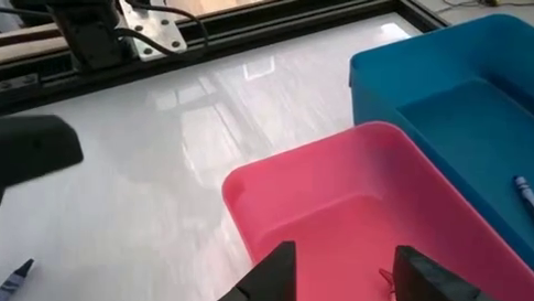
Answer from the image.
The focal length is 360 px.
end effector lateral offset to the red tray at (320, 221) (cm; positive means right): -0.5
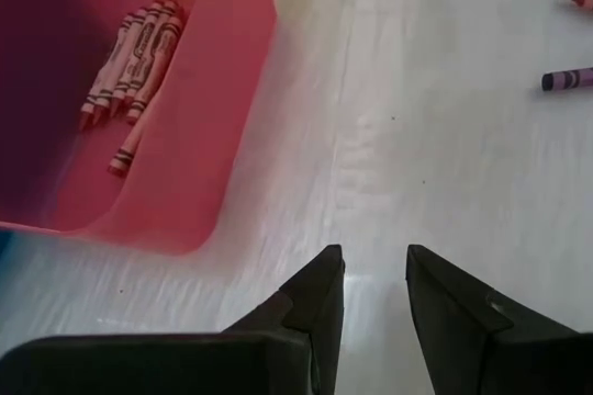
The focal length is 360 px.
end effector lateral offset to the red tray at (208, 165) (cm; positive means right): -7.3
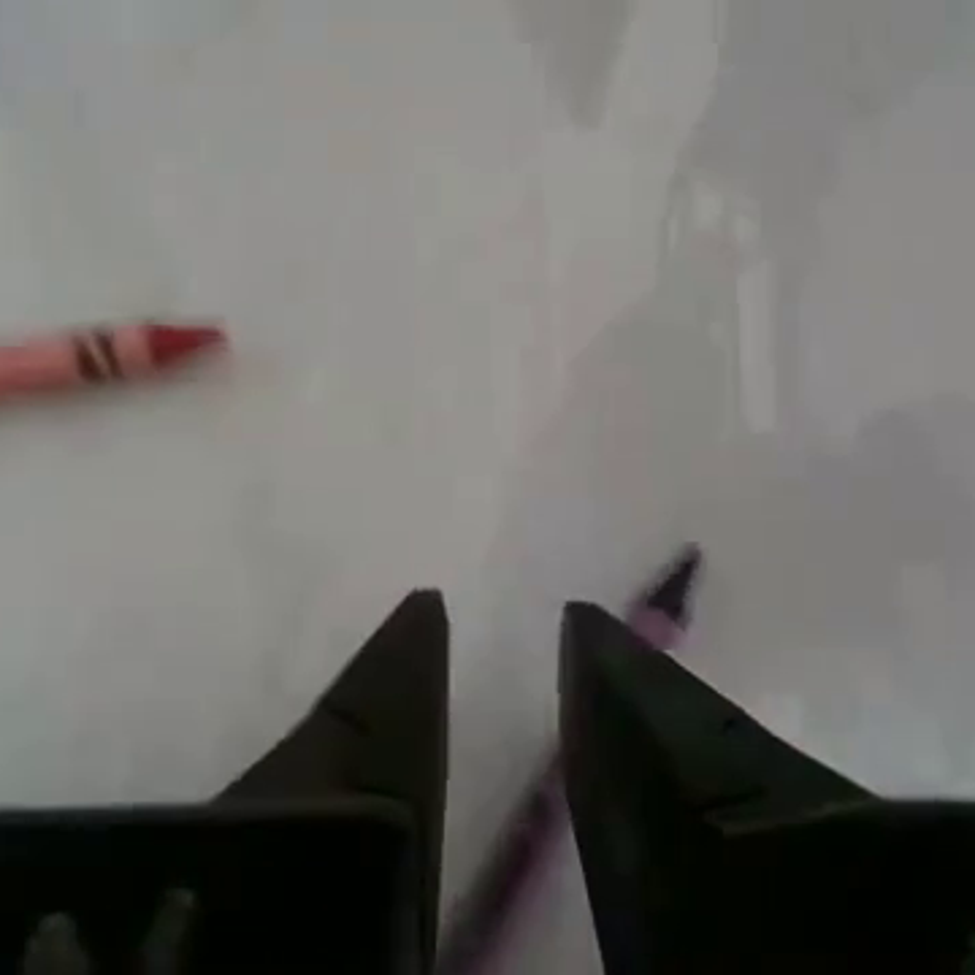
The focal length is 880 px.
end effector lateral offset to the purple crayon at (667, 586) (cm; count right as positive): +2.9
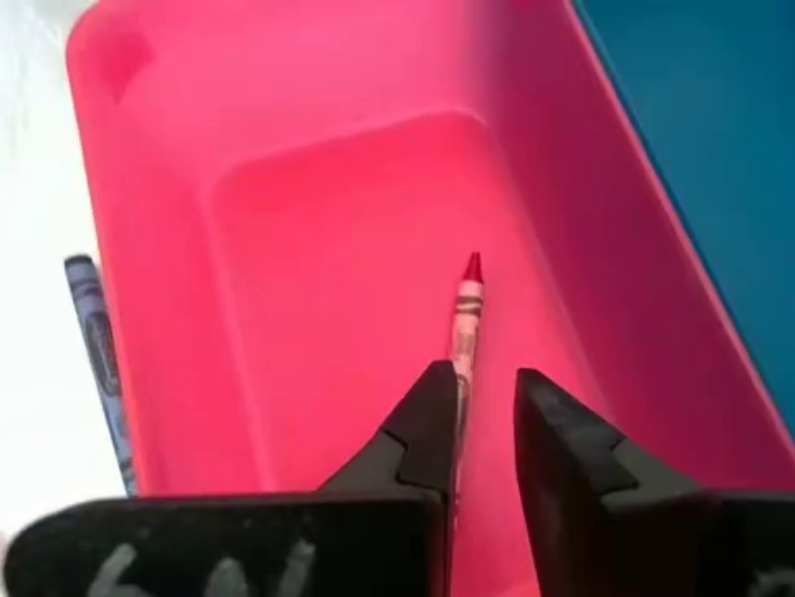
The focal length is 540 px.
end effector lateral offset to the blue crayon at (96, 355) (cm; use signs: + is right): -12.5
